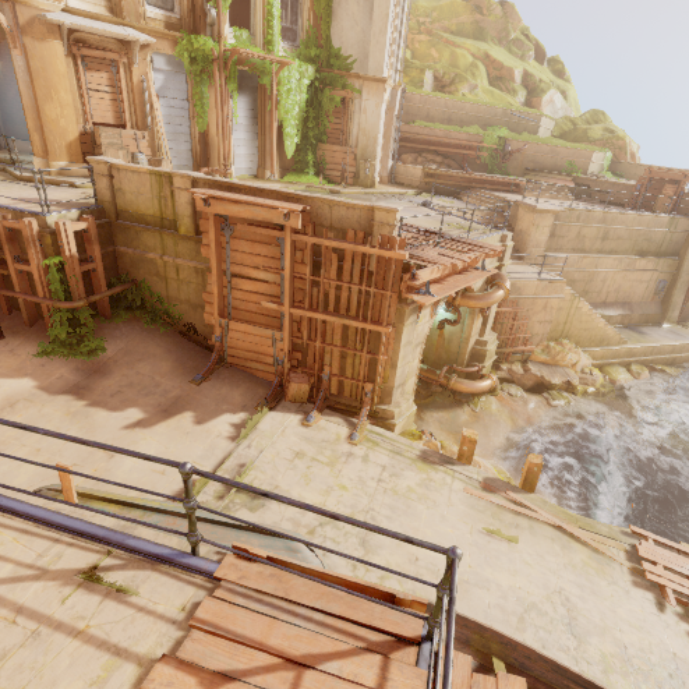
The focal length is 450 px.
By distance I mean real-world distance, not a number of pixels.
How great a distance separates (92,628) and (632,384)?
24773 mm

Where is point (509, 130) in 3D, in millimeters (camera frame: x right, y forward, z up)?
(10236, 27763, 13031)

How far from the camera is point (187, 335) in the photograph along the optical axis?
43.8 ft

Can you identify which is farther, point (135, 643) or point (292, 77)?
point (292, 77)

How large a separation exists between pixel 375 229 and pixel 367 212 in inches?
16.9

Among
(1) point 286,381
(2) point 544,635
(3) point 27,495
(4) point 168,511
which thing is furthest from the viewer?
(1) point 286,381

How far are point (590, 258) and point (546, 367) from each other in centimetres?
669

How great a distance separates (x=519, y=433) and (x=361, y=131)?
1528cm

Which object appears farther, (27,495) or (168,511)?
(168,511)

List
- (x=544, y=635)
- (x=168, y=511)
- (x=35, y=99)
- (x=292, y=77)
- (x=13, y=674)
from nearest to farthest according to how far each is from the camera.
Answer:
1. (x=13, y=674)
2. (x=168, y=511)
3. (x=544, y=635)
4. (x=35, y=99)
5. (x=292, y=77)

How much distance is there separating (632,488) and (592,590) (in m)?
7.80

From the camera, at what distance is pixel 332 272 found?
11313mm

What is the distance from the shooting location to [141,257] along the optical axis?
1306 cm

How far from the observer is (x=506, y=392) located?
18571 millimetres

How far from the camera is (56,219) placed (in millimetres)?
11510

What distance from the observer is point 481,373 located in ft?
57.9

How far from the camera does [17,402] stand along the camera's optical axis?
1042 centimetres

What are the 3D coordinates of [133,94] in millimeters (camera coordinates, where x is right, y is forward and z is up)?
(-7079, 16533, 8413)

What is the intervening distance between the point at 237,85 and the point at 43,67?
6686 mm

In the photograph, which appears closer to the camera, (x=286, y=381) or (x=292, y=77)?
(x=286, y=381)

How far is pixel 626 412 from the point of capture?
748 inches

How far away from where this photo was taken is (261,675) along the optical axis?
2848 mm

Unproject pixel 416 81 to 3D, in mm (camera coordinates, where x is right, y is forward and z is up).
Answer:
(4637, 29103, 16351)
